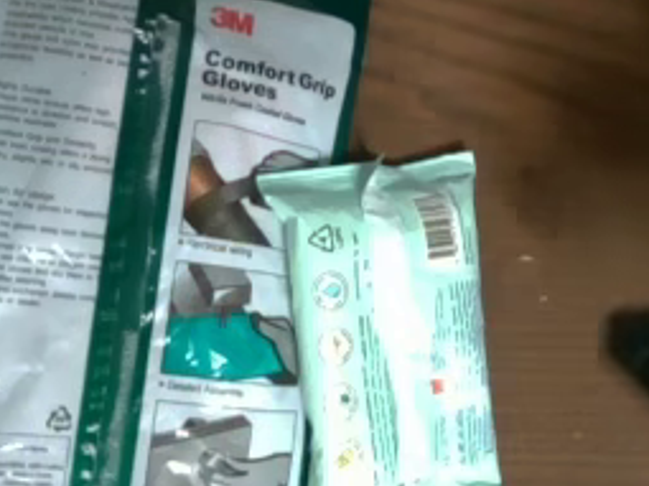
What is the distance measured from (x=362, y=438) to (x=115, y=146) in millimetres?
130

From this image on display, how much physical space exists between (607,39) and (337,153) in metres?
0.131

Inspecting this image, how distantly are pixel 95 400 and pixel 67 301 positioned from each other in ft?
0.112

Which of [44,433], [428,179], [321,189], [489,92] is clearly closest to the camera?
[44,433]

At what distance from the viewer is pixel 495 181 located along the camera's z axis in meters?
0.333

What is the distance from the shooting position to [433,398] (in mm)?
299

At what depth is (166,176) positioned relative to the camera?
27.5 cm

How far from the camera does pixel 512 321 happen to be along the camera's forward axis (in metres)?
0.335

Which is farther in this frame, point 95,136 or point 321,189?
point 321,189

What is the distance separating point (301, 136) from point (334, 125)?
1.5 cm

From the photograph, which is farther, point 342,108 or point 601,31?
point 601,31

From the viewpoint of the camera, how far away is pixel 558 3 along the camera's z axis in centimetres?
34.3

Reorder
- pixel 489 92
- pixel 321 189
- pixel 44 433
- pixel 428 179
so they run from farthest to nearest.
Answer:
pixel 489 92 → pixel 428 179 → pixel 321 189 → pixel 44 433

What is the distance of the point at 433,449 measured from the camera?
30.0 centimetres

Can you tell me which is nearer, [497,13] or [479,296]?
[479,296]

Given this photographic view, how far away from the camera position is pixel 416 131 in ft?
1.056

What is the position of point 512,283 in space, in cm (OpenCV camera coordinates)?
(7.5, 1.6, 33.5)

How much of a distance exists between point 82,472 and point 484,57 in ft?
0.709

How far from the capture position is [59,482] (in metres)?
0.264

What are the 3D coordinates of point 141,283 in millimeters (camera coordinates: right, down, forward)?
(-62, 14, 274)

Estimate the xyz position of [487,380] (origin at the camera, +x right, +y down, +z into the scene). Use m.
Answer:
(0.060, 0.051, 0.309)

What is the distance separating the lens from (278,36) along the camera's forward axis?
0.291 metres

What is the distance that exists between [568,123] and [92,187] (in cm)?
19.4
